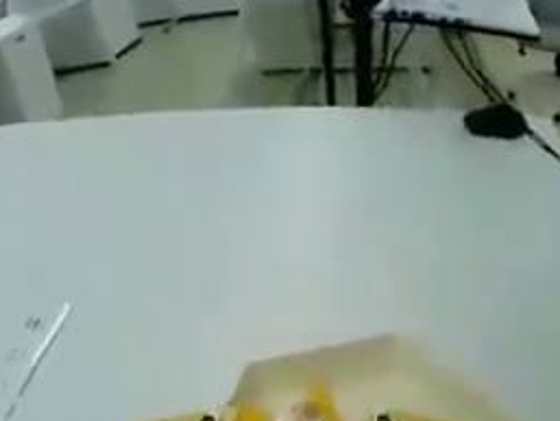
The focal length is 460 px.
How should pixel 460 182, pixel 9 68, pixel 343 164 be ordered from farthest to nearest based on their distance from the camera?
pixel 9 68 > pixel 343 164 > pixel 460 182

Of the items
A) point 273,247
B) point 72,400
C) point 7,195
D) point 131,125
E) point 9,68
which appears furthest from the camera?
point 9,68

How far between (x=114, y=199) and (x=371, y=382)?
42.3 centimetres

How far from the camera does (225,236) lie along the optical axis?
50.7 centimetres

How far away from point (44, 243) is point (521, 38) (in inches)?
29.77

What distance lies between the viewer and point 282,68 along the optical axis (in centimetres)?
284.0

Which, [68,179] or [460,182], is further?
[68,179]

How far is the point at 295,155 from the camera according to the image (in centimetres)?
62.6

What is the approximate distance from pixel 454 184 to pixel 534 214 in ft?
0.351

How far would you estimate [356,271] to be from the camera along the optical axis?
1.442 ft

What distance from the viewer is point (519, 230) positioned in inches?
17.81

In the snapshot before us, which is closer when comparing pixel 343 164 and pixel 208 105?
pixel 343 164

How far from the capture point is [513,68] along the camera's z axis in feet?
8.745

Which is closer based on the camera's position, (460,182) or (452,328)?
(452,328)

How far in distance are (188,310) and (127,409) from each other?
0.377 feet

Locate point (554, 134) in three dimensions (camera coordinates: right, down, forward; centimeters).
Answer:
(41.6, -11.8, 60.5)

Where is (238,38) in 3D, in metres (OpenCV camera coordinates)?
(-0.370, -1.525, 3.879)

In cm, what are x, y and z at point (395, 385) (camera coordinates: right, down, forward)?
(8.8, 13.3, 32.6)

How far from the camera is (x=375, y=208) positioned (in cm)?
51.3

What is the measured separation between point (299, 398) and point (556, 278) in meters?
0.275

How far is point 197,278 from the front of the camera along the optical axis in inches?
18.05

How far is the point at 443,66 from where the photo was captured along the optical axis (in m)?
2.819

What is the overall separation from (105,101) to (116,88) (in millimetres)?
239
